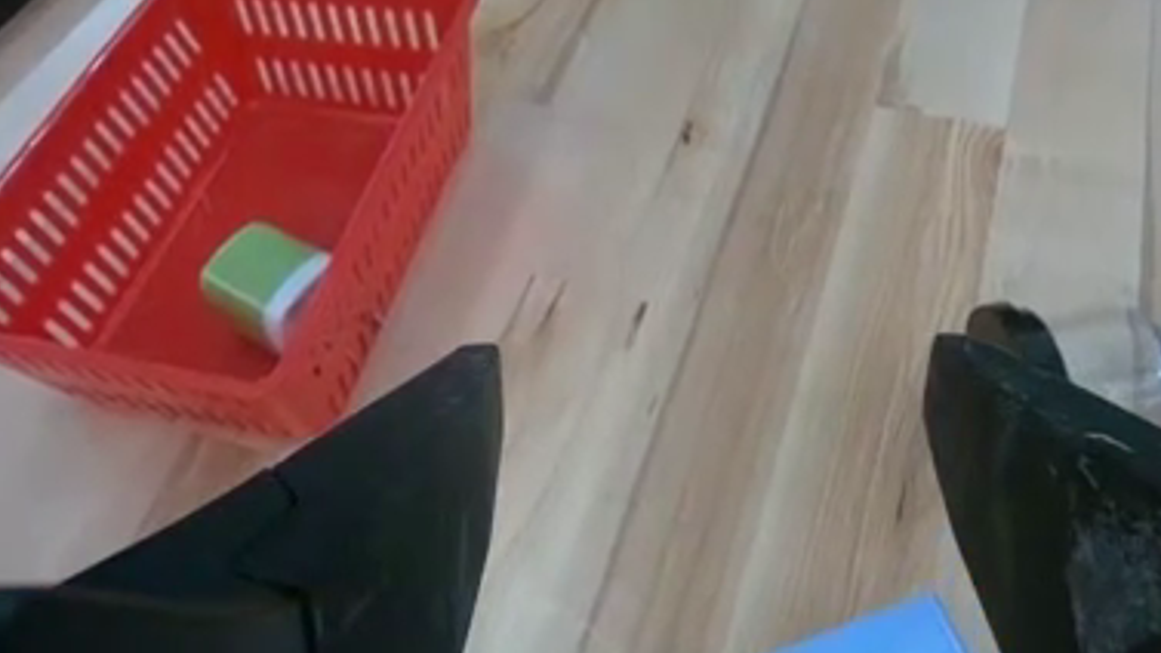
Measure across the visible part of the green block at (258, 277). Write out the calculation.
Physical size ≈ 2.7 cm
Endpoints: (236, 318), (283, 235)
Size in the image = √((283 - 236)² + (318 - 235)²) = 95 px
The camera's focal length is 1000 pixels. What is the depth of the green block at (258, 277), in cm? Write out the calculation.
Depth = focal length · physical size / size in the image = 1000 · 2.7 / 95 = 28.4 cm
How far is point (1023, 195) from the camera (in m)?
0.31
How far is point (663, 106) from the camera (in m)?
0.35
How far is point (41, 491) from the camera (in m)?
0.28
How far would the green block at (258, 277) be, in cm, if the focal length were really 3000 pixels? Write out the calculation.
Depth = focal length · physical size / size in the image = 3000 · 2.7 / 95 = 85.3 cm
